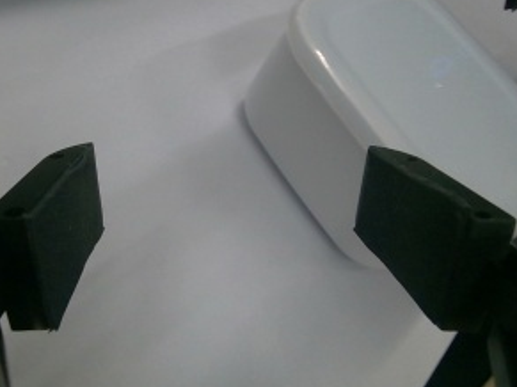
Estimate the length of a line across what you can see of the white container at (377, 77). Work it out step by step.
Physical size ≈ 12.0 cm
Edges: (311, 209), (481, 50)
Size in pixels = √((481 − 311)² + (209 − 50)²) = 233 px
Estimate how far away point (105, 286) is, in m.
0.143
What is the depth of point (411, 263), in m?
0.087
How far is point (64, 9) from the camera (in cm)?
19.6
